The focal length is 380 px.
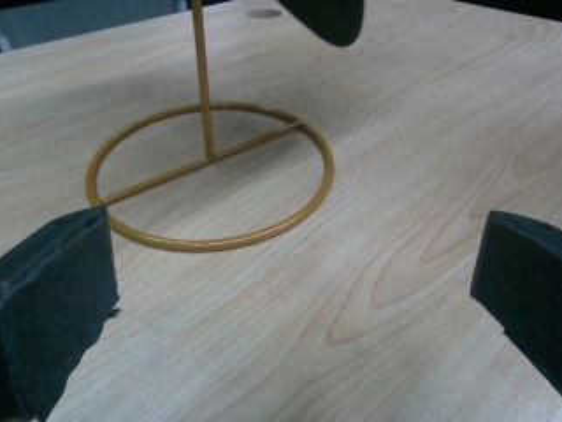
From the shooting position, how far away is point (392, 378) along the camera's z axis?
0.149 m

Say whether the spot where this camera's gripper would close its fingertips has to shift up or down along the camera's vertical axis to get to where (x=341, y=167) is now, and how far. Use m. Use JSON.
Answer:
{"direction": "up", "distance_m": 0.036}

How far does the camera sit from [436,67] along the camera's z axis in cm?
38.5

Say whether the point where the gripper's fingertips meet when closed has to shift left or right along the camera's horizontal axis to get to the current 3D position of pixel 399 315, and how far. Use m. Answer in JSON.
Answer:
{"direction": "right", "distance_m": 0.049}

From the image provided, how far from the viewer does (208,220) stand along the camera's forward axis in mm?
212

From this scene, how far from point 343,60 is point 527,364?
0.325 meters

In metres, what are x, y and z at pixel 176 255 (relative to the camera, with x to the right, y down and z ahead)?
(-0.054, 0.023, 0.192)

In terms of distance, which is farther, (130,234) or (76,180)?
(76,180)

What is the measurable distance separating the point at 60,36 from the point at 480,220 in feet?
5.794

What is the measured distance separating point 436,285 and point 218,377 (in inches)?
4.25

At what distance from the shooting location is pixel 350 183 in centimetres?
24.0

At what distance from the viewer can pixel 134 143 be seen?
272mm

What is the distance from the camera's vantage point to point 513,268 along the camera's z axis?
82mm

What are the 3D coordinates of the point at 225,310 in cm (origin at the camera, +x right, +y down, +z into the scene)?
(-2.5, 4.4, 17.0)

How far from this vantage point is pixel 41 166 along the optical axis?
0.820 feet

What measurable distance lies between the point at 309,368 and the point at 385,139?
18.3 centimetres

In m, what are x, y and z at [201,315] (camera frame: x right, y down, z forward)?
(-0.036, 0.046, 0.167)

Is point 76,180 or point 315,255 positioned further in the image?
point 76,180

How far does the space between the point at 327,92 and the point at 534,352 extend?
293mm

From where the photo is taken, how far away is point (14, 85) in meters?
0.348

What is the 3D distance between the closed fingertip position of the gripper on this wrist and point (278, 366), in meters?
0.066

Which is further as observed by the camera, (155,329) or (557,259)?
(155,329)

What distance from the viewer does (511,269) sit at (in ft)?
0.272

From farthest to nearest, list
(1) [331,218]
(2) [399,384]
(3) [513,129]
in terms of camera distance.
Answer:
(3) [513,129] > (1) [331,218] > (2) [399,384]

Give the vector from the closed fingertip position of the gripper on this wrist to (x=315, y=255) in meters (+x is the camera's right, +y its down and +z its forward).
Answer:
(0.014, 0.015, 0.081)

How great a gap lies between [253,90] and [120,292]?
226 mm

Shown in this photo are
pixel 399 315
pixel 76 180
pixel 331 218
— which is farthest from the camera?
pixel 76 180
